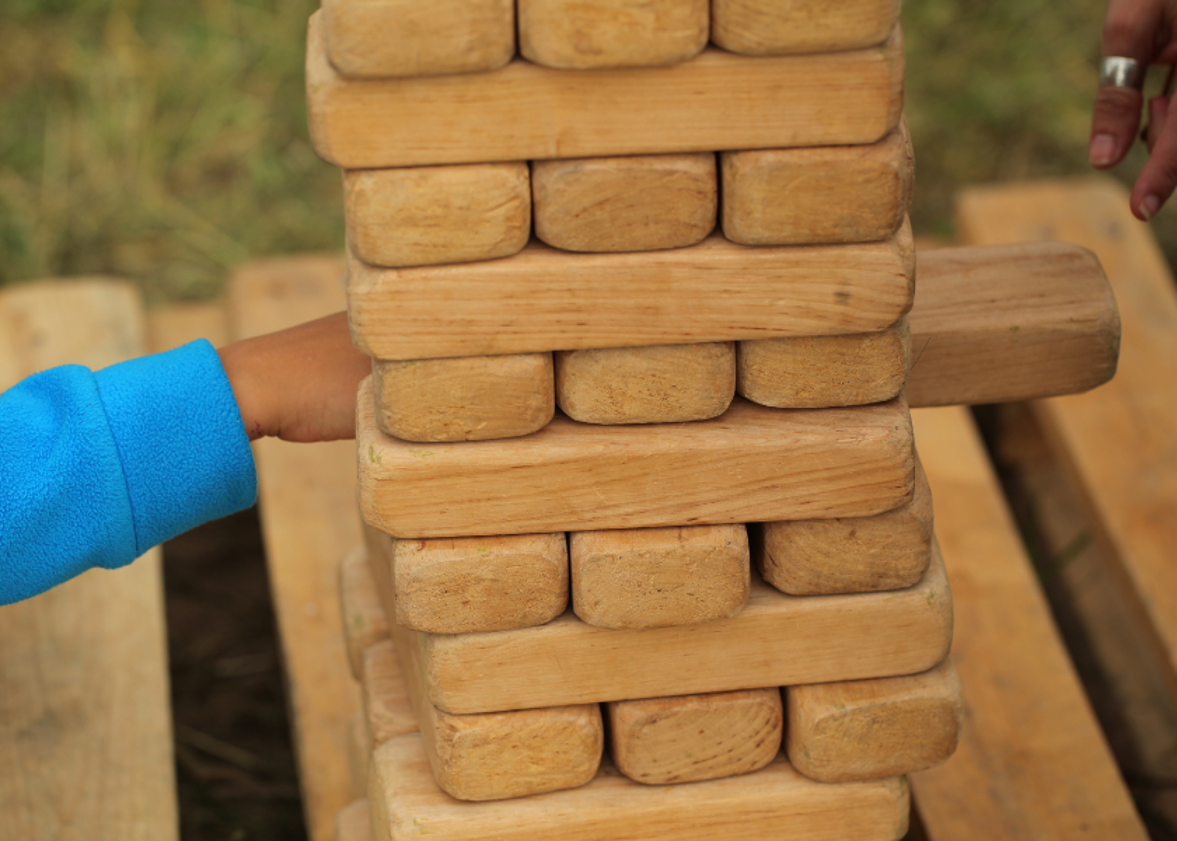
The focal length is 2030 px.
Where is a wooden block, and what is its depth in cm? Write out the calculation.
Pixel: (601, 107)
Edge pixels: (311, 119), (900, 98)
Apparent size = sqrt((900 - 311)**2 + (119 - 98)**2) = 589 px
True size ~ 18.8 cm
Distance from the camera = focal length * true size / apparent size = 2030 * 18.8 / 589 = 64.8 cm
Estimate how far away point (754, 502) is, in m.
0.71
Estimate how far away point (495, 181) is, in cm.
65.6
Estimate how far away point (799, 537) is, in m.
0.73
